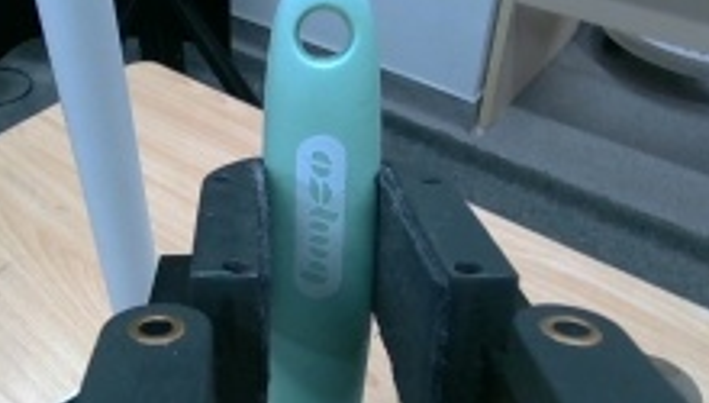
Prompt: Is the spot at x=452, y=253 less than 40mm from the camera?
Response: no

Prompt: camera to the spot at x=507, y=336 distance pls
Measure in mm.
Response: About 80mm.

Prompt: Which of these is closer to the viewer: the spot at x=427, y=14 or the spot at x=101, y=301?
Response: The closer one is the spot at x=101, y=301.

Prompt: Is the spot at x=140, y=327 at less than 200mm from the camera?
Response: yes

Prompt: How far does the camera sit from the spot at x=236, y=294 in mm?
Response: It's about 75mm away.

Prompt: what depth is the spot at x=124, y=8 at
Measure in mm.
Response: Estimated at 1585mm.

